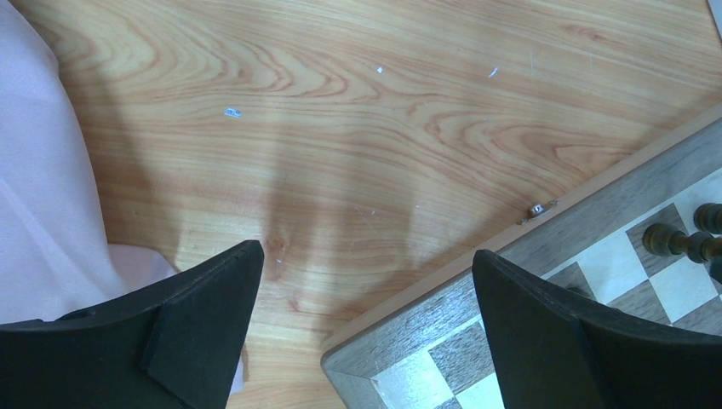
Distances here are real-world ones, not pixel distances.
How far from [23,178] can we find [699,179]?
0.321m

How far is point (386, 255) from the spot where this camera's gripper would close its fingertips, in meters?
0.063

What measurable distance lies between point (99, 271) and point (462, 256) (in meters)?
0.177

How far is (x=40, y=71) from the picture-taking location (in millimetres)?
157

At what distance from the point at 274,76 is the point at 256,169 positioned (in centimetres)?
5.1

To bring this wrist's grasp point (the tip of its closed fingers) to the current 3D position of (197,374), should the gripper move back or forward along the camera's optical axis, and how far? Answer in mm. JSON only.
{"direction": "back", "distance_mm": 53}

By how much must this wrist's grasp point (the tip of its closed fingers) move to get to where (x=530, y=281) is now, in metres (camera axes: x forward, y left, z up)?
(-0.046, -0.047, -0.002)

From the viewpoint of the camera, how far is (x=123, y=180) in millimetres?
196

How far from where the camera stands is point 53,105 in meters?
0.158

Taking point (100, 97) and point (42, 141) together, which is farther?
point (100, 97)

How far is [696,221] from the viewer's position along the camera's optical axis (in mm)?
195

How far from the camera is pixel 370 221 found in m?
0.208

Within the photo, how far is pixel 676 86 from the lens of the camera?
0.215 meters

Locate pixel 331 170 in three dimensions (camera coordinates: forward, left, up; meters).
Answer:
(0.204, 0.020, 0.021)

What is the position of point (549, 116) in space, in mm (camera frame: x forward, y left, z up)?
(211, -105, 53)

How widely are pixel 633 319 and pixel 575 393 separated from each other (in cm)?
2.1

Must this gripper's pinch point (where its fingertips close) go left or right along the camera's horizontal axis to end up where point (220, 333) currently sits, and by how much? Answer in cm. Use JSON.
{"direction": "left", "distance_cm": 4.4}

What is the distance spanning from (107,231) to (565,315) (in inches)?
8.65

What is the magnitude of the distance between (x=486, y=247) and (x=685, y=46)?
0.548 ft

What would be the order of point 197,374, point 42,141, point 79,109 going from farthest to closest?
point 79,109
point 42,141
point 197,374

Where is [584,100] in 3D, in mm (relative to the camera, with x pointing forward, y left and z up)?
(211, -126, 62)

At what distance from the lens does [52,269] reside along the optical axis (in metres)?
0.146

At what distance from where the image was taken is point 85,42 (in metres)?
0.188

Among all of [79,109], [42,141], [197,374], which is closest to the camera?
[197,374]

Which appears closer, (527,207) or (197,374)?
(197,374)

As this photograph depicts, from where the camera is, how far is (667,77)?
0.214m

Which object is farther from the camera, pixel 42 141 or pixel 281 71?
pixel 281 71
